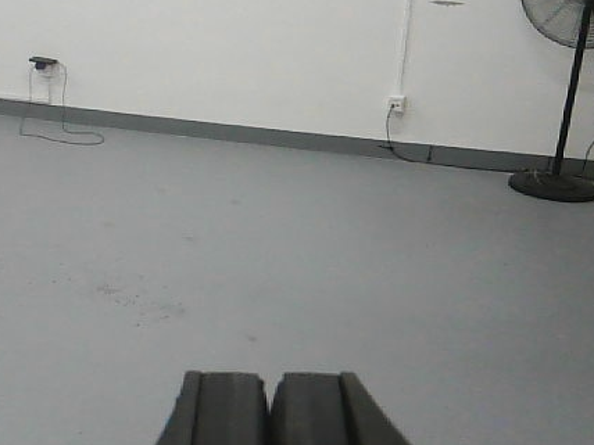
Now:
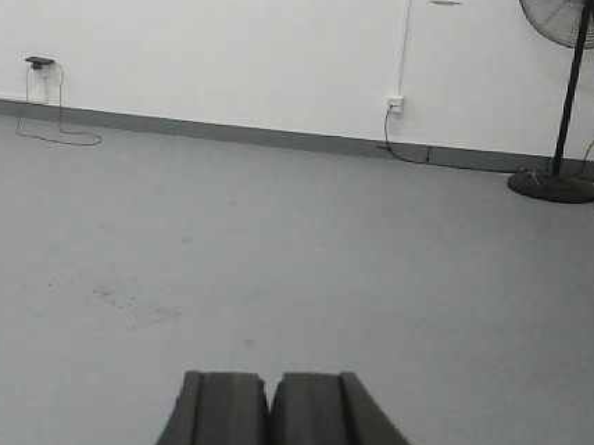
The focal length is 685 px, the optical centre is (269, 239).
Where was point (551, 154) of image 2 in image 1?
[552, 153]
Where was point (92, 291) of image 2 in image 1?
[95, 289]
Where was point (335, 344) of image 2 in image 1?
[337, 341]
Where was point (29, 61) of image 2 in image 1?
[33, 61]
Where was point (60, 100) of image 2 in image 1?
[63, 100]
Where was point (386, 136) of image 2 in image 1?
[388, 136]
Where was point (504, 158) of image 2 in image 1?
[505, 158]
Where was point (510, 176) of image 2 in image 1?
[511, 176]
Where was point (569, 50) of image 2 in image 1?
[570, 50]
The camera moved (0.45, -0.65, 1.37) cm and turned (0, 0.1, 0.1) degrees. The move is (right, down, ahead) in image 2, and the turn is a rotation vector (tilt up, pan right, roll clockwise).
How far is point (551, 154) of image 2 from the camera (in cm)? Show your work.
Same point in image 1: (552, 153)
Lens distortion: small
Without the rotation = (552, 153) rotated by (0, -0.1, -0.1) degrees = (550, 153)
Parallax in x = 550 - 551 = -1 px, too small to triangulate
Estimated depth ~ 344.5 cm
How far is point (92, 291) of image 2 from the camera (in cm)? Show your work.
Same point in image 1: (95, 289)
Lens distortion: small
Without the rotation = (95, 289) rotated by (0, -0.1, -0.1) degrees = (94, 289)
Parallax in x = 94 - 92 = 2 px, too small to triangulate
Estimated depth ~ 214.7 cm
